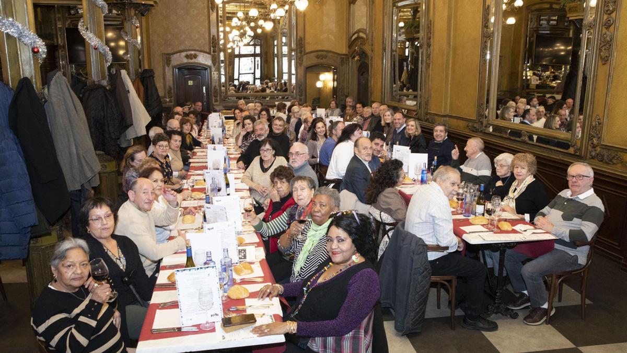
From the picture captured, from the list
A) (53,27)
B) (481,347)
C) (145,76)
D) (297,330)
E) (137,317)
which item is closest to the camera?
(297,330)

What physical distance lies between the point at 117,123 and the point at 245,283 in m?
4.71

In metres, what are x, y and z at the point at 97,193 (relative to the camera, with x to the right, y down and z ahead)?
(-3.24, 0.26, 7.50)

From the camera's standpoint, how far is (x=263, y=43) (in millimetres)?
17375

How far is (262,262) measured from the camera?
363 centimetres

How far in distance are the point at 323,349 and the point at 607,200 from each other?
15.5 feet

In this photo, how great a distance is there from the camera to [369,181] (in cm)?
550

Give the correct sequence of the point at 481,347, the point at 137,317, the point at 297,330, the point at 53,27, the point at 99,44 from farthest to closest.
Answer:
the point at 53,27, the point at 99,44, the point at 481,347, the point at 137,317, the point at 297,330

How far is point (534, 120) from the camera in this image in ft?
25.0

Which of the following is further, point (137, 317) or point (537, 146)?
point (537, 146)

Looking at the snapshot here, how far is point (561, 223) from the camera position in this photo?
4578mm

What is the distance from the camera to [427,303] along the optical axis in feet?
16.3

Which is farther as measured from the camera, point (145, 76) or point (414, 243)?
point (145, 76)

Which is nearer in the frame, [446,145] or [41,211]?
[41,211]

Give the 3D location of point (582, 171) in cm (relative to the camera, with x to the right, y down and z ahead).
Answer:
(242, -4, 450)

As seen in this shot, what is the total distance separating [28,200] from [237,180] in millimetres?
2724

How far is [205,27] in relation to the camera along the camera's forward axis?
16672 mm

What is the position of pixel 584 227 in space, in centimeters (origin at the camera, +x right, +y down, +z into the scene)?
(237, 45, 438)

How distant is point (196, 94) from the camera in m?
16.8

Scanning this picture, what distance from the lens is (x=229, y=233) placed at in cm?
334

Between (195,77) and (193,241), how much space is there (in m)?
14.6

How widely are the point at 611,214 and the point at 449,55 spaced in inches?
219

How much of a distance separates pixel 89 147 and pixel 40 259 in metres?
1.13
